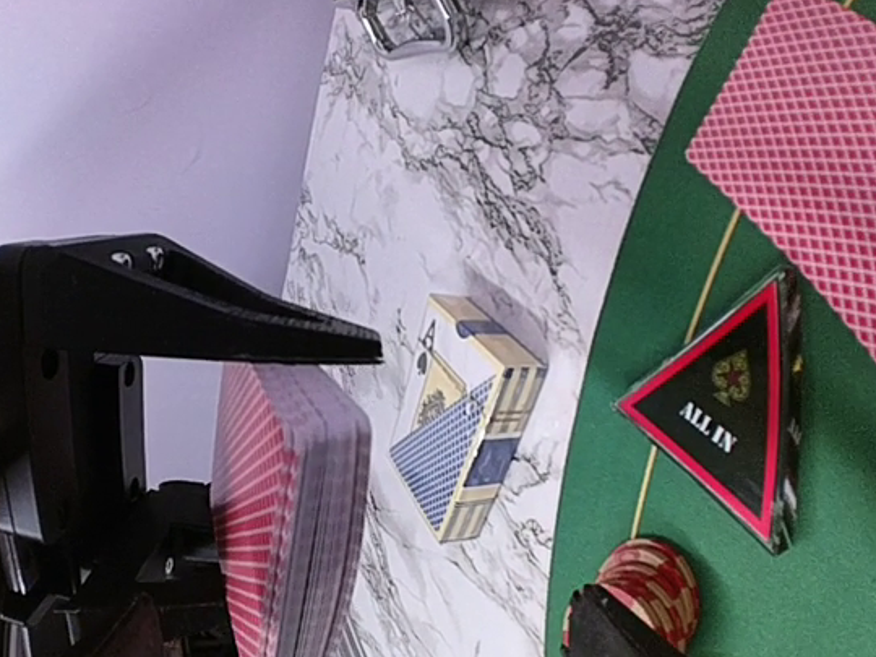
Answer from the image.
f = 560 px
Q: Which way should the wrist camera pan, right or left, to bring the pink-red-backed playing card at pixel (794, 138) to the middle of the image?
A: Right
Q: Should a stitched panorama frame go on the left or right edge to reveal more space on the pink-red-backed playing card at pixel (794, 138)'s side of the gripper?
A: Right
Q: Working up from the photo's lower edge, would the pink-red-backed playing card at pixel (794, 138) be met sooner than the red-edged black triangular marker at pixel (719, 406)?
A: No
